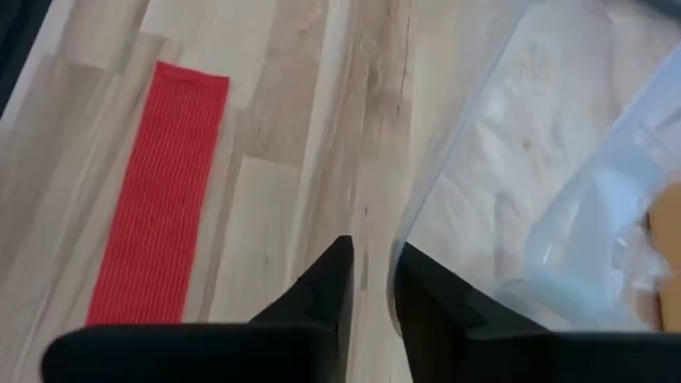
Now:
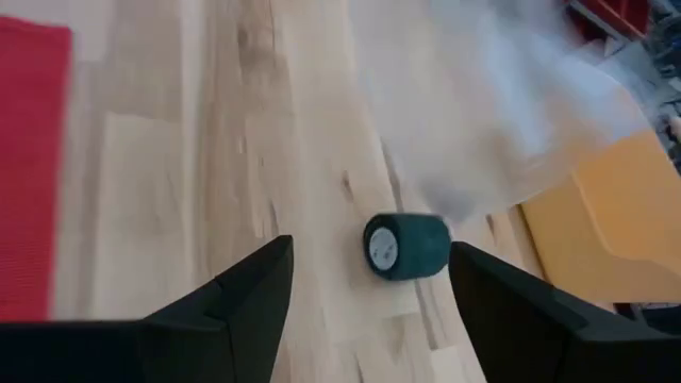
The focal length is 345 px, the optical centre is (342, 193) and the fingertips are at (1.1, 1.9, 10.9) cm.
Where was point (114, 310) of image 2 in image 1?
[227, 314]
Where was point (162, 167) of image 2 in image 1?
[278, 209]
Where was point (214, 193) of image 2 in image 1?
[317, 238]
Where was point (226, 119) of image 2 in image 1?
[341, 165]
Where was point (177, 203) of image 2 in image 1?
[284, 243]
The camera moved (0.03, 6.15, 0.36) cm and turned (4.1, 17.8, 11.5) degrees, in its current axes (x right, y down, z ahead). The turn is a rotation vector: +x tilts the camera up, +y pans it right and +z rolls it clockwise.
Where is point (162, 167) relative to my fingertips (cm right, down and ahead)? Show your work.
Match in image 1: (278, 209)
Lens distortion: small
Corrected for the turn = (278, 209) rotated by (-4.1, -17.8, -11.5) degrees = (164, 263)
Disparity in y = 263 - 167 = 96 px
Pixels from centre = 263 - 193 = 70 px
Depth = (focal length · move down - pixels from centre · move ahead) / disparity = (345 · 6.15 - 70 · 0.36) / 96 = (2121.75 - 25.2) / 96 = 2096.55 / 96 = 21.8 cm
Right of the camera = (x - centre x) · depth / focal length = (162 - 342) · 21.8 / 345 = -11.4 cm
Down from the camera = (y - centre y) · depth / focal length = (167 - 193) · 21.8 / 345 = -1.6 cm
From the fingertips = (right, down, depth) - fingertips = (-11.4, -1.6, 21.8) - (1.1, 1.9, 10.9) = (-12.5, -3.5, 10.9) cm
Between the fingers? no
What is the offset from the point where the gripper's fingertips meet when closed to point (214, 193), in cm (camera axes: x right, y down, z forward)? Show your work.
Match in image 1: (317, 238)
Lens distortion: small
Corrected for the turn = (317, 238) rotated by (-4.1, -17.8, -11.5) degrees = (216, 283)
Disparity in y = 283 - 193 = 90 px
Pixels from centre = 283 - 193 = 90 px
Depth = (focal length · move down - pixels from centre · move ahead) / disparity = (345 · 6.15 - 90 · 0.36) / 90 = (2121.75 - 32.4) / 90 = 2089.35 / 90 = 23.2 cm
Right of the camera = (x - centre x) · depth / focal length = (214 - 342) · 23.2 / 345 = -8.6 cm
Down from the camera = (y - centre y) · depth / focal length = (193 - 193) · 23.2 / 345 = 0.0 cm
From the fingertips = (right, down, depth) - fingertips = (-8.6, 0.0, 23.2) - (1.1, 1.9, 10.9) = (-9.7, -1.9, 12.3) cm
Between the fingers? no
